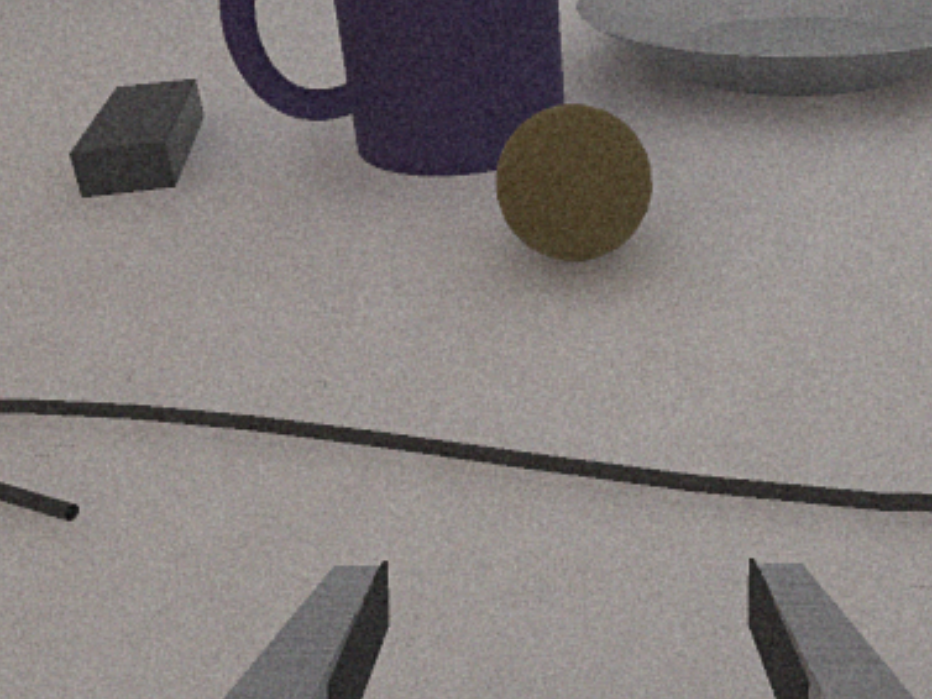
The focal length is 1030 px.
**Along the tool's pointing axis, how far past the tip is the block at pixel 139,139?**
Roughly 21.3 cm

**Find the offset of the plate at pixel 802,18 from the fingertip point, expressed in the gripper frame.**
10.5 cm to the right, 10.8 cm up, 35.6 cm forward

**Up-down offset from the TCP line to the block at pixel 139,139, per the wrist camera?**
5.3 cm up

**Do you need to move left to be aligned with the block at pixel 139,139? Answer yes or no.**
Yes

**For a straight-on approach to the ball, what lateral and vertical repositioning does the gripper need first?**
0.1 cm to the right, 4.3 cm up

**Sideways, where's the surface at 728,514 compared to the fingertips?**
2.7 cm to the right

**How deep is the ball relative to the fingertips, in the gripper's pointing direction?**
Roughly 12.8 cm

